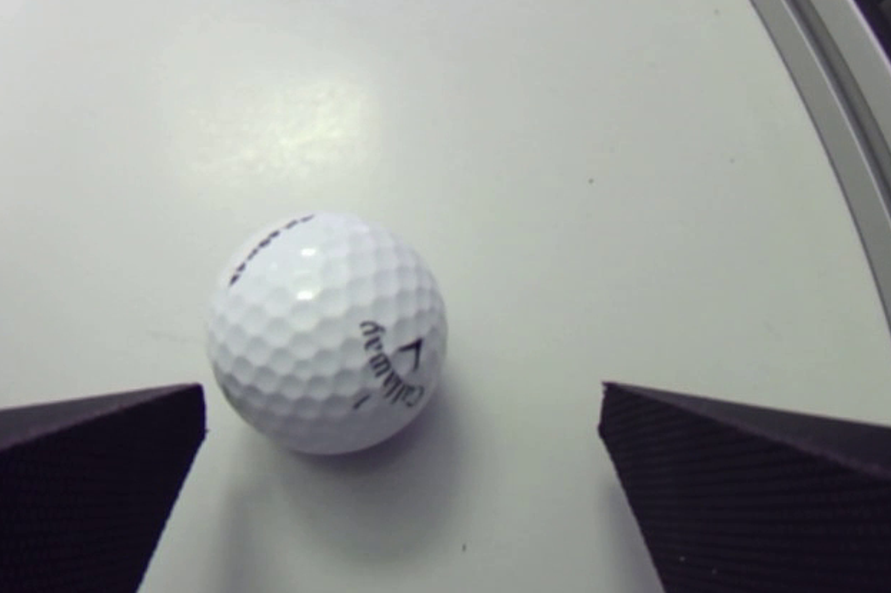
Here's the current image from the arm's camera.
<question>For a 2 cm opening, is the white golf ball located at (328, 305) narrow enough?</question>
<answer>no</answer>
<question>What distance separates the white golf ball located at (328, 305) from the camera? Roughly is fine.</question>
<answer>10 cm</answer>
